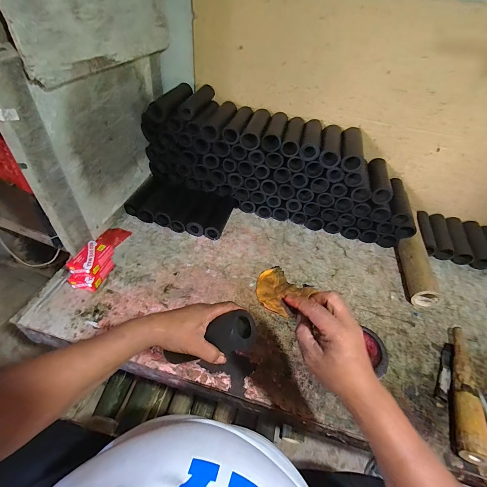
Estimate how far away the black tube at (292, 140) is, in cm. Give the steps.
Edge pixels: (296, 117), (288, 157)
Physical size ≈ 12.8 cm
Apparent size = √((296 − 288)² + (157 − 117)²) = 41 px
Focal length ≈ 270 px
Distance = focal length × physical size ÷ apparent size = 270 × 12.8 ÷ 41 = 84.3 cm
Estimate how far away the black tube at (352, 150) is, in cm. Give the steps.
Edge pixels: (352, 127), (352, 172)
Physical size ≈ 13.4 cm
Apparent size = 172 − 127 = 45 px
Distance = focal length × physical size ÷ apparent size = 270 × 13.4 ÷ 45 = 80.4 cm
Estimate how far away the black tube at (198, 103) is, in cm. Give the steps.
Edge pixels: (180, 117), (212, 87)
Physical size ≈ 13.4 cm
Apparent size = √((212 − 180)² + (117 − 87)²) = 44 px
Distance = focal length × physical size ÷ apparent size = 270 × 13.4 ÷ 44 = 82.2 cm
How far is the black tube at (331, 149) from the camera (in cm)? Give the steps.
Edge pixels: (331, 125), (329, 169)
Physical size ≈ 13.3 cm
Apparent size = √((331 − 329)² + (169 − 125)²) = 44 px
Distance = focal length × physical size ÷ apparent size = 270 × 13.3 ÷ 44 = 81.6 cm
